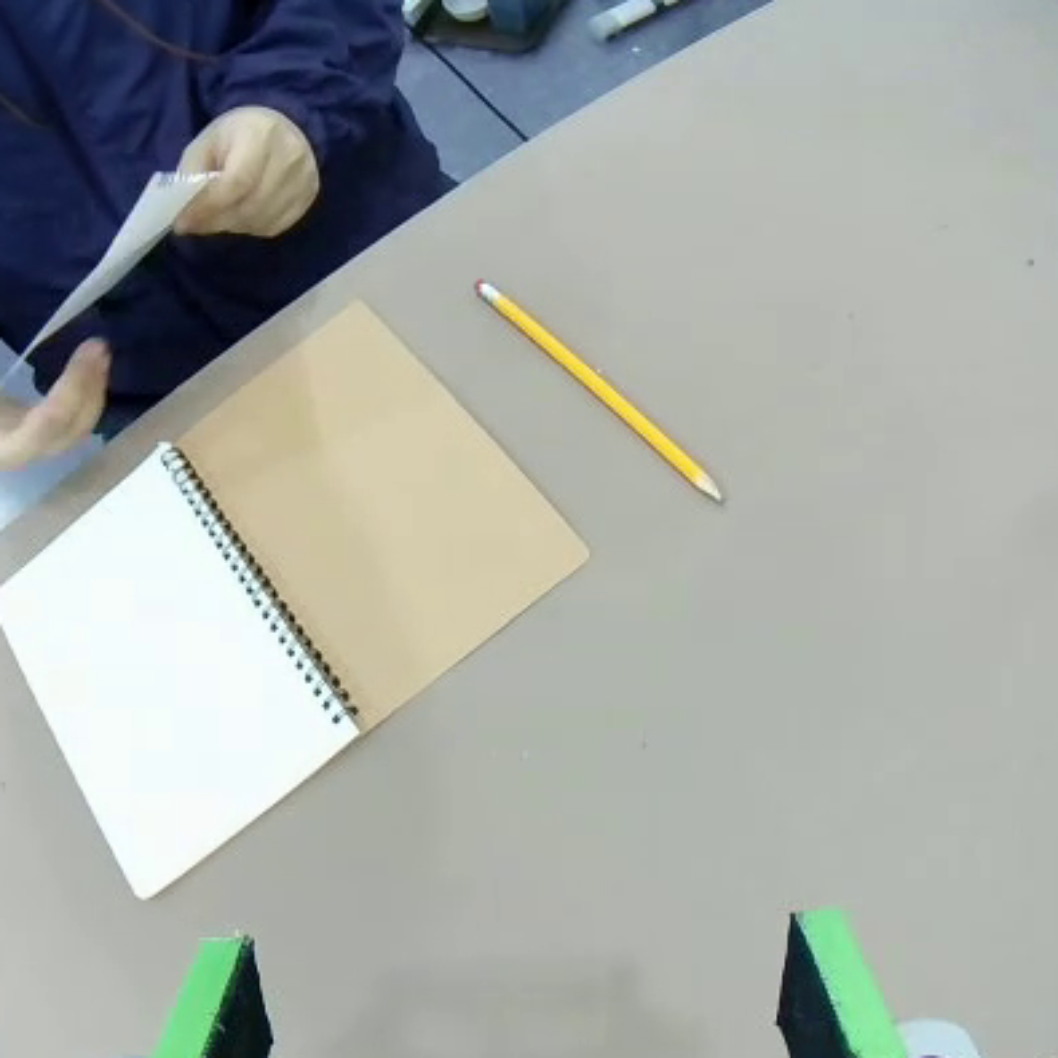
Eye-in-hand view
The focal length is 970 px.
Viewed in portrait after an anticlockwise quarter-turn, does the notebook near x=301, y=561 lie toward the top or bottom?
bottom

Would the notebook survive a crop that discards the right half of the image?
yes

